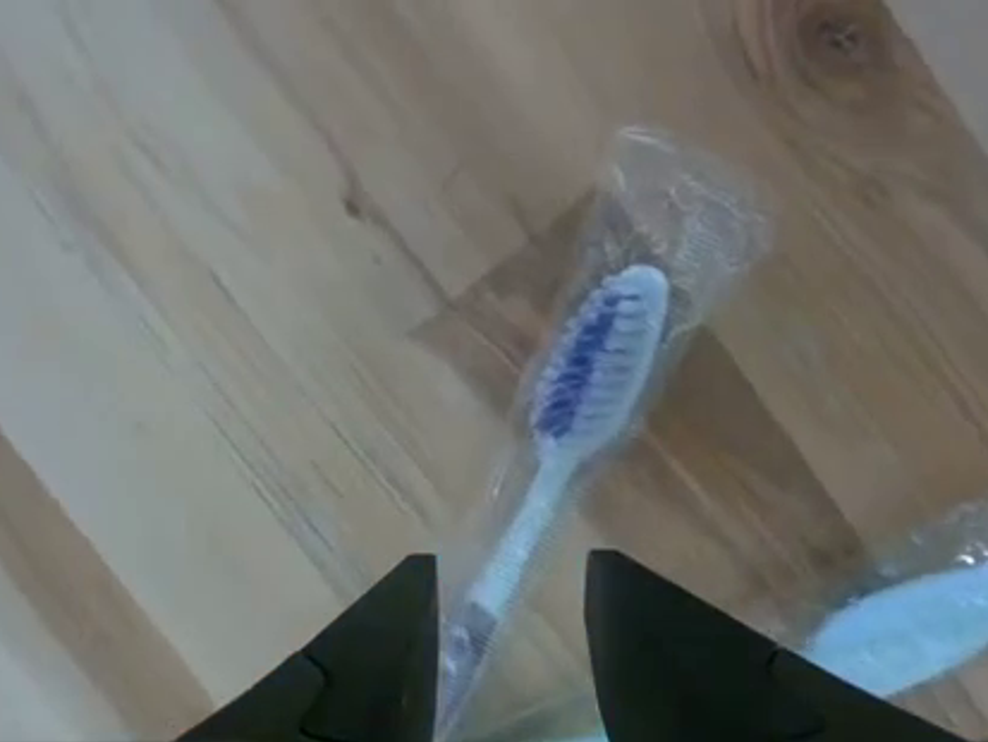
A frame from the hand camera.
How far would my fingertips travel in a straight line to get to the wrapped blue-bristled toothbrush seen at column 551, row 455?
A) 1.0 cm B) 2.8 cm C) 1.7 cm
Answer: B) 2.8 cm
